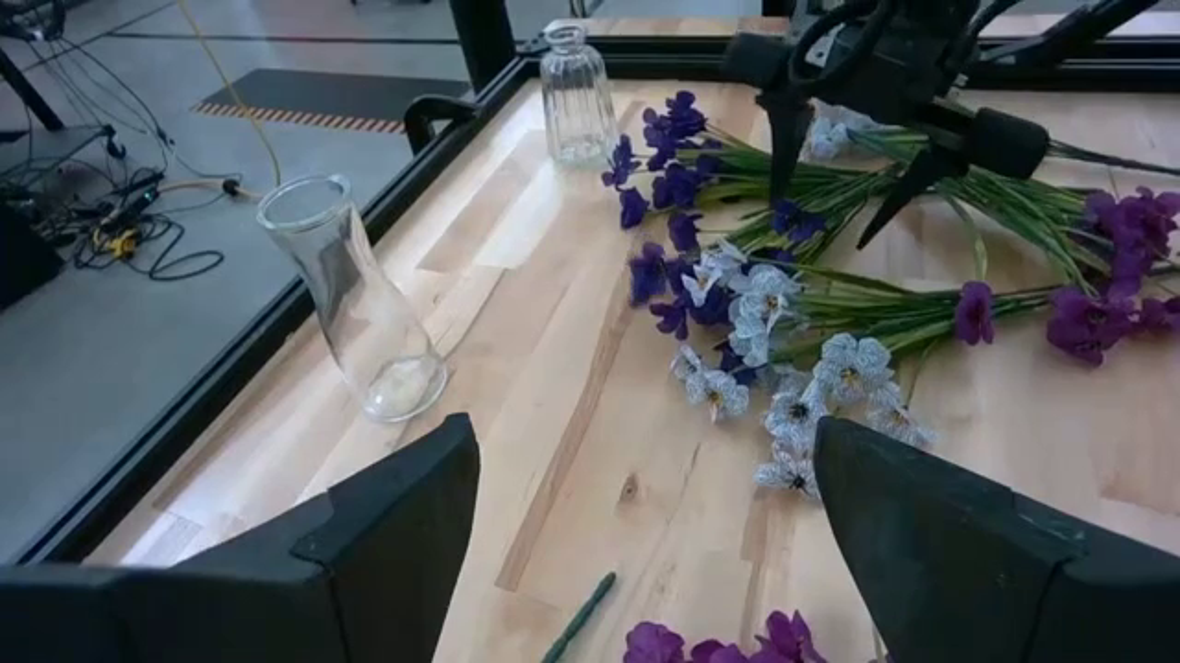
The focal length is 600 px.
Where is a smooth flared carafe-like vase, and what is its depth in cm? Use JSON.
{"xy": [351, 293], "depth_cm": 31.2}
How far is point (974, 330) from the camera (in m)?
0.335
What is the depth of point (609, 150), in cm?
53.4
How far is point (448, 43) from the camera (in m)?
3.320
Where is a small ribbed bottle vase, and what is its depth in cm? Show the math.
Position in the image: (576, 96)
Opposite edges: (542, 99), (610, 91)
Apparent size = sqrt((610 - 542)^2 + (99 - 91)^2) = 68 px
Real size: about 5.9 cm
Depth = focal length * real size / apparent size = 600 * 5.9 / 68 = 52.1 cm
